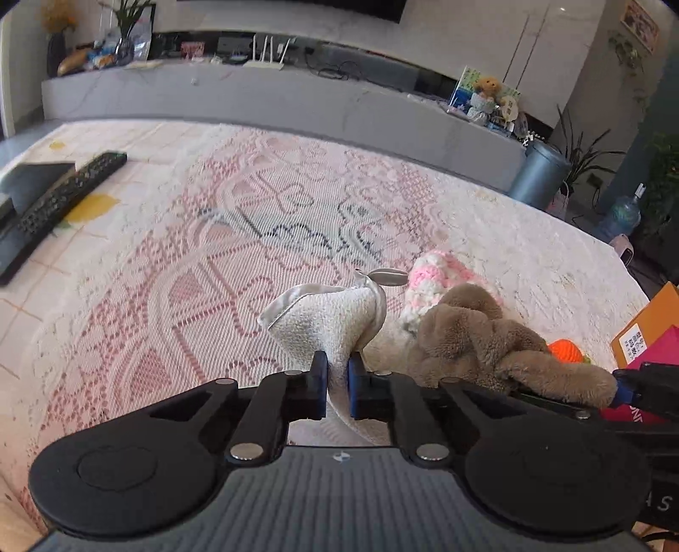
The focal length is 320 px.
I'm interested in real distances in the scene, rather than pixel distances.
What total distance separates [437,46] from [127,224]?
1.750m

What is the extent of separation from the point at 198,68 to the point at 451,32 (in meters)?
1.314

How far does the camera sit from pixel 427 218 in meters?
0.343

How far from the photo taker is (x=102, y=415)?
12.9 centimetres

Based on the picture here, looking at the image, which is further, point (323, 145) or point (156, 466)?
point (323, 145)

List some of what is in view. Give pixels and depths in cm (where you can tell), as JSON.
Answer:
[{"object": "white cloth pouch", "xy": [327, 327], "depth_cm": 14.3}, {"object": "lace tablecloth", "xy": [170, 263]}]

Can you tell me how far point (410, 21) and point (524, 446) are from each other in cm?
182.2

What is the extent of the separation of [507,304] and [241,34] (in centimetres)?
181.2

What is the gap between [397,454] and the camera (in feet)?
0.196

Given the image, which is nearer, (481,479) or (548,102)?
(481,479)

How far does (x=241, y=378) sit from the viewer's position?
0.172m

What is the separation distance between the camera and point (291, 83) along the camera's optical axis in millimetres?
1274

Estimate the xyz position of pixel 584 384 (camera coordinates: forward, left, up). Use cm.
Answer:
(9.6, -9.9, -4.1)

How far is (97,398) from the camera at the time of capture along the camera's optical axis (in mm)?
134

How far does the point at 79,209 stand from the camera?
228 millimetres

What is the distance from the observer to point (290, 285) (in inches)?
9.07

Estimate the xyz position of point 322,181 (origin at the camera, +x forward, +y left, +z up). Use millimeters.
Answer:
(340, 22, 115)

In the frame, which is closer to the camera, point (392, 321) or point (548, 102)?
point (392, 321)
